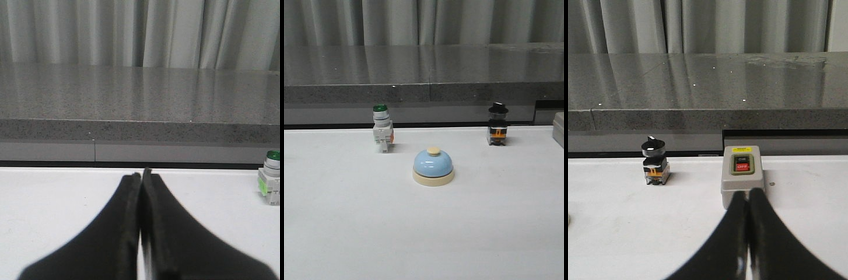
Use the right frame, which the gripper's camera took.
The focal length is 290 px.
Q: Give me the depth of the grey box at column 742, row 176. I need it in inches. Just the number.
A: 15.2
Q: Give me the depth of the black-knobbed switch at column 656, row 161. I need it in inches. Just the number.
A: 17.1
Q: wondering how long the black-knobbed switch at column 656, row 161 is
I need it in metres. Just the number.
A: 0.075
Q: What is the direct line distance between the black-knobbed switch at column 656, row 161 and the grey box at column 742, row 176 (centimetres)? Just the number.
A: 14.0
